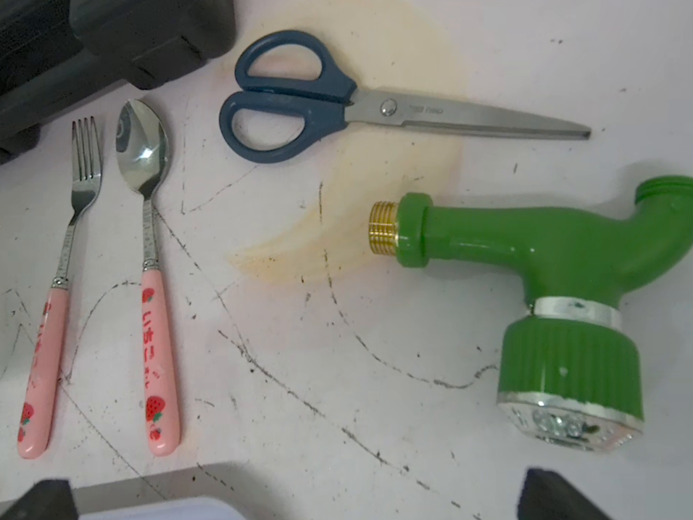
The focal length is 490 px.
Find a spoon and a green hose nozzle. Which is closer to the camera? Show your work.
Spoon: pixel (140, 137), depth ~ 27.2 cm
Green hose nozzle: pixel (581, 255), depth ~ 15.5 cm
Comparison: 15.5 < 27.2
Closer to the camera: green hose nozzle
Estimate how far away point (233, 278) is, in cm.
23.6
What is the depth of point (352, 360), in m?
0.200
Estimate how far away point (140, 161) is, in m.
0.272
